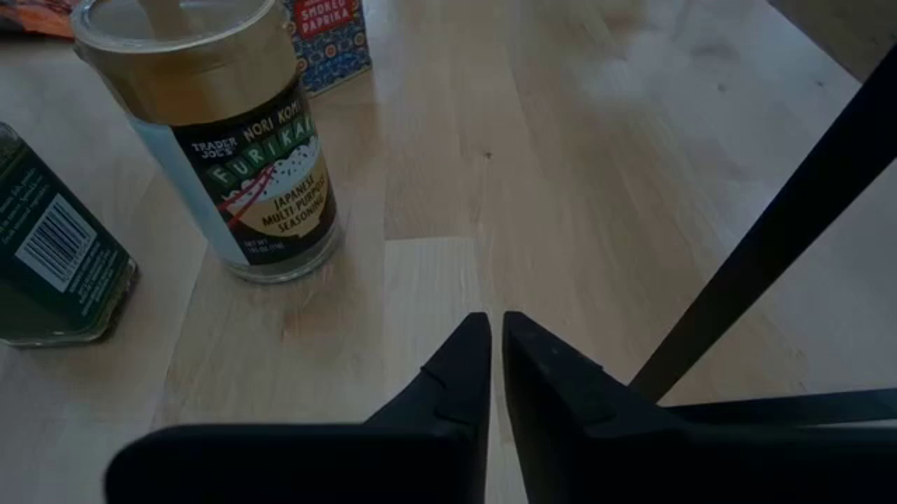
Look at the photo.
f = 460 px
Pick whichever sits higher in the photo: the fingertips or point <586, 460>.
The fingertips
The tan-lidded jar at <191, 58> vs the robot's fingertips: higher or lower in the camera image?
Higher
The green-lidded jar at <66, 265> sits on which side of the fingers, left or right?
Left
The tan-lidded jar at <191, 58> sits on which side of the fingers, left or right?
Left
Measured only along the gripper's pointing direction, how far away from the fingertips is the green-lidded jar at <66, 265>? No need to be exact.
Roughly 0.06 meters
